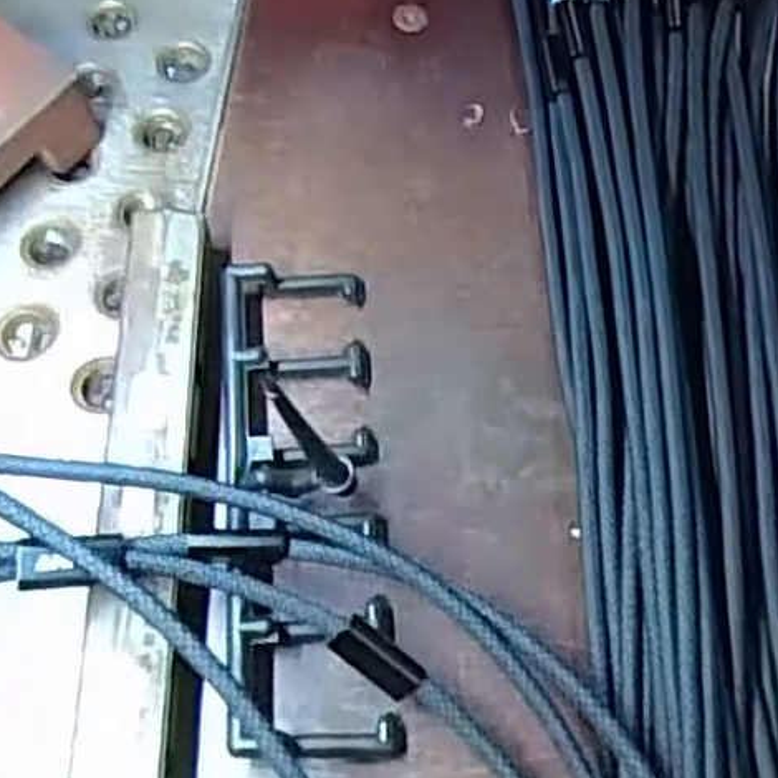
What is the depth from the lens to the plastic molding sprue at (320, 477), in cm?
23.2
